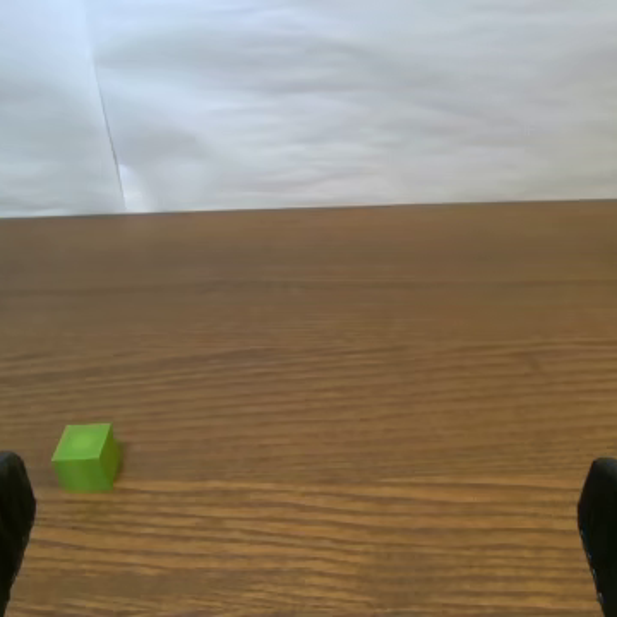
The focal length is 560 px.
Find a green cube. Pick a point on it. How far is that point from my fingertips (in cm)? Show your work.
Where the fingertips would meet: at (304, 487), depth ≈ 9.9 cm
Green cube: at (86, 455), depth ≈ 30.7 cm
Forward = object depth − fingertip depth = 30.7 − 9.9 = 20.8 cm
Right of the fingertips ≈ -11.9 cm
Down from the fingertips ≈ 4.7 cm
Total distance = √(forward² + right² + down²) = √(20.8² + (-11.9)² + 4.7²) = 24.4 cm
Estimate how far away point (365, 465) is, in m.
0.323
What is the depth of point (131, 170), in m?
0.623
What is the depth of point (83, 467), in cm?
30.8
